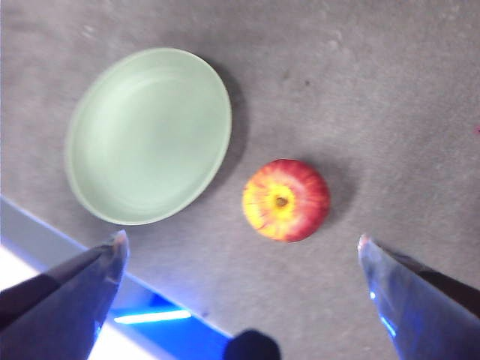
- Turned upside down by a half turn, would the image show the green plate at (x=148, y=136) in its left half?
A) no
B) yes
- A)
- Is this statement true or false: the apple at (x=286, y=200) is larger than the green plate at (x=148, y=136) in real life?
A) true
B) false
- B)
